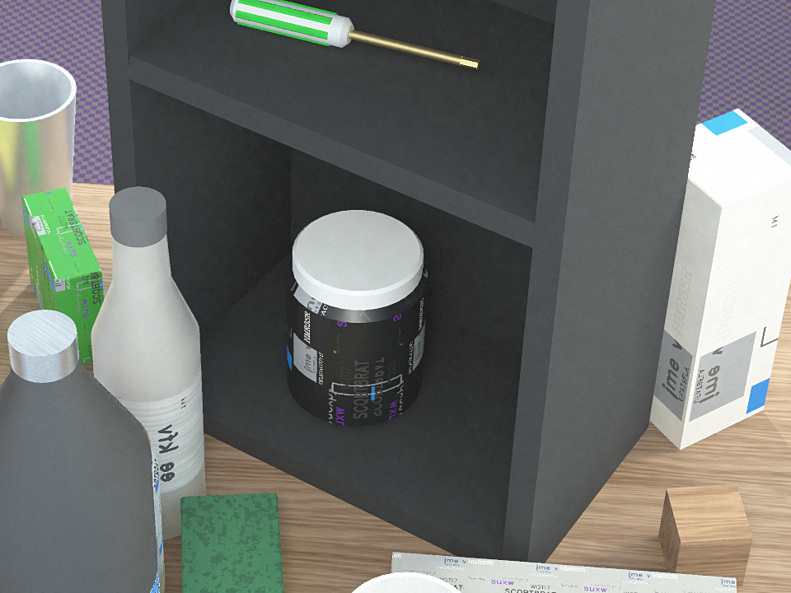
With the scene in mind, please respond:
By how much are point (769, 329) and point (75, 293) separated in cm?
42.7

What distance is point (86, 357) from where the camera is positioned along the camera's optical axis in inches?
53.97

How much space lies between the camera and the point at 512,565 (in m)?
1.209

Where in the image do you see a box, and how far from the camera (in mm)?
[63,263], 1333 mm

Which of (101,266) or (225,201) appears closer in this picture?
(225,201)

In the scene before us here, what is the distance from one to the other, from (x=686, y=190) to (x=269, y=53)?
25.1cm

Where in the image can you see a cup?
(34, 140)

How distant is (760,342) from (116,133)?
16.15 inches

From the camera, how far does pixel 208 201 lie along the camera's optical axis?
4.302 feet

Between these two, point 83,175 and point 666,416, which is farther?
point 83,175

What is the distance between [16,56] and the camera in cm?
294.3

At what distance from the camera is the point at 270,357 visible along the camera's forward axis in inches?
53.57

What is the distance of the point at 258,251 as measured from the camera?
139.6 cm

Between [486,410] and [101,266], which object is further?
[101,266]

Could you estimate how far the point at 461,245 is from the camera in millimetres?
1346

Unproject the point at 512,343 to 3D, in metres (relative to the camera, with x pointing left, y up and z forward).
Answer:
(-0.075, -0.030, 1.371)

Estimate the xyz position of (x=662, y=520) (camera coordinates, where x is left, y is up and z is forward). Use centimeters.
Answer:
(-15.7, -13.1, 126.6)

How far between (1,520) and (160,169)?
13.12 inches

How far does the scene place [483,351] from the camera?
4.500 ft
